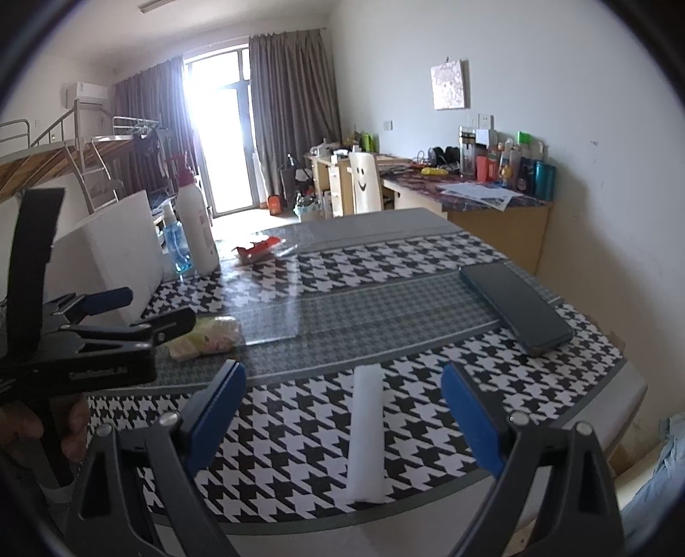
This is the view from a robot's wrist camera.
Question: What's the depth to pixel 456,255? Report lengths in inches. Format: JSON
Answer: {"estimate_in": 14.6}

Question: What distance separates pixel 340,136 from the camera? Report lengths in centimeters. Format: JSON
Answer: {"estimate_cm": 318.8}

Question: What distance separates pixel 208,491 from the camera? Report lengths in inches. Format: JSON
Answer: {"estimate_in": 4.7}

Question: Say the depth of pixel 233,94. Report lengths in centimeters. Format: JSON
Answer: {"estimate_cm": 263.8}

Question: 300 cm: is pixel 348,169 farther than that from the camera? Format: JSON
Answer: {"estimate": false}

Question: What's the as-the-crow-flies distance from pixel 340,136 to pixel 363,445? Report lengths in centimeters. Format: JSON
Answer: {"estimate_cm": 378.6}

